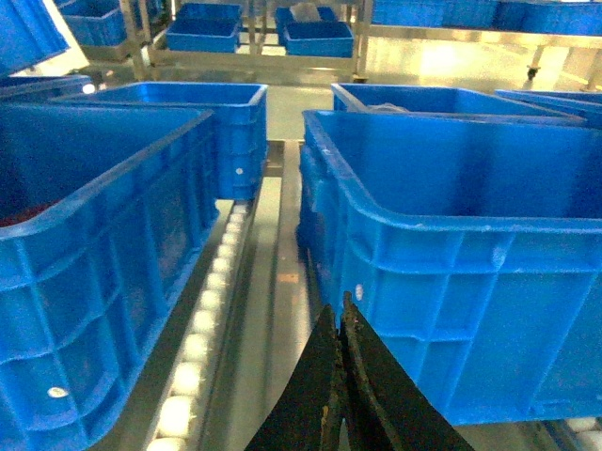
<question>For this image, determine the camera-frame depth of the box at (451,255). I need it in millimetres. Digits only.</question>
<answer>190</answer>
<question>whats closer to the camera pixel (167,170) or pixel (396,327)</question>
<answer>pixel (396,327)</answer>
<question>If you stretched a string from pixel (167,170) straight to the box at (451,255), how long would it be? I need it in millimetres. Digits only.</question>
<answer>290</answer>
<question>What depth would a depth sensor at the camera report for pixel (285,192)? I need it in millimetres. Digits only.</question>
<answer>684</answer>
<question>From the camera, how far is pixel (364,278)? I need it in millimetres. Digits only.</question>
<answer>211</answer>
